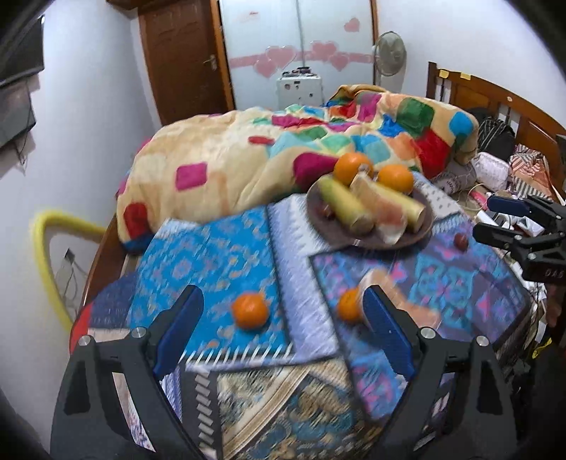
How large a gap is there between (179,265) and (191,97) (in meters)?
2.546

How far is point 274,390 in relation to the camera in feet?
0.481

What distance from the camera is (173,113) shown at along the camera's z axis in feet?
6.936

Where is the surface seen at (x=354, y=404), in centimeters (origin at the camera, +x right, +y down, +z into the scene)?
(5.8, 14.5, 12.7)

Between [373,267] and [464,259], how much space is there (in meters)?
0.141

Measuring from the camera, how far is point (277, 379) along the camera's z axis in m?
0.153

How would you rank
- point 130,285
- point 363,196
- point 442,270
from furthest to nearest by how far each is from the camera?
point 130,285 > point 363,196 > point 442,270

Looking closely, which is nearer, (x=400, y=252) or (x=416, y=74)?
(x=400, y=252)

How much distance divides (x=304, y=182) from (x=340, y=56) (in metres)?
1.912

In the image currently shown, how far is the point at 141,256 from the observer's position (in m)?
0.547

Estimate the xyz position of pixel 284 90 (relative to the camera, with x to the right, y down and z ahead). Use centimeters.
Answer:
(1.0, -106.8, 144.7)

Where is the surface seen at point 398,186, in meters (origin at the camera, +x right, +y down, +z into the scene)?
(0.170, -0.061, 0.287)

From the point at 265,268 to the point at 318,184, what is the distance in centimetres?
16.9

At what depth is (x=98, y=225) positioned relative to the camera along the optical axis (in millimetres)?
1032

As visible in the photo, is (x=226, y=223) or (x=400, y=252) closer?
(x=400, y=252)

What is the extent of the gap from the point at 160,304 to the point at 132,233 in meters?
0.419

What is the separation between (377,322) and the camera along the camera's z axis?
3.50 inches

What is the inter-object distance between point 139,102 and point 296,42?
1.751m

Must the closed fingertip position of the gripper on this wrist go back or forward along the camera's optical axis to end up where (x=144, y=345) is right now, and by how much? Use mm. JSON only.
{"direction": "back", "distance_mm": 73}

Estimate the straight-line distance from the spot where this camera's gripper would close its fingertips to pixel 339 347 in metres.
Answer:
0.099

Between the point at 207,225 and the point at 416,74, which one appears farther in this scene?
the point at 416,74

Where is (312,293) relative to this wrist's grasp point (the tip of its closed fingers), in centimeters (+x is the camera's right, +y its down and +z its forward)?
(3.0, 3.4, 8.9)

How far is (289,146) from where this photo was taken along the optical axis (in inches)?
19.64

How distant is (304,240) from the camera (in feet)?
0.924

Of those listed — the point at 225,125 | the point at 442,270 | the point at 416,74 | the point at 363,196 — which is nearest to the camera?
the point at 442,270

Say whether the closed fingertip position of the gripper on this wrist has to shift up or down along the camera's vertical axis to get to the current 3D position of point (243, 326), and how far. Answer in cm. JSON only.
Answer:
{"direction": "down", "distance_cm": 5.9}

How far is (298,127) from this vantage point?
2.511 feet
